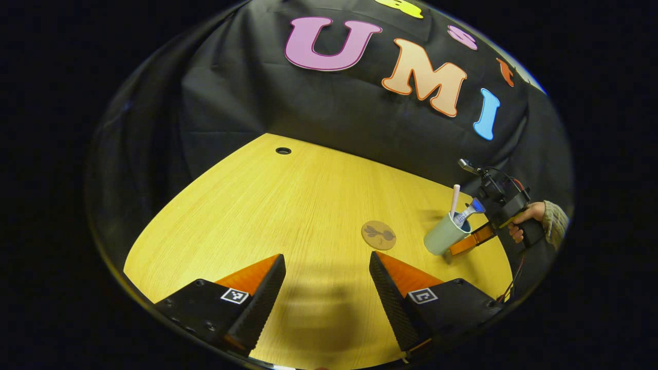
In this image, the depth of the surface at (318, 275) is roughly 21.9 centimetres.
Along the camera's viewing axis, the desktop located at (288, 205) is 32.5 centimetres out.
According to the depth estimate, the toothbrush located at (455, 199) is 27.9 centimetres from the camera.
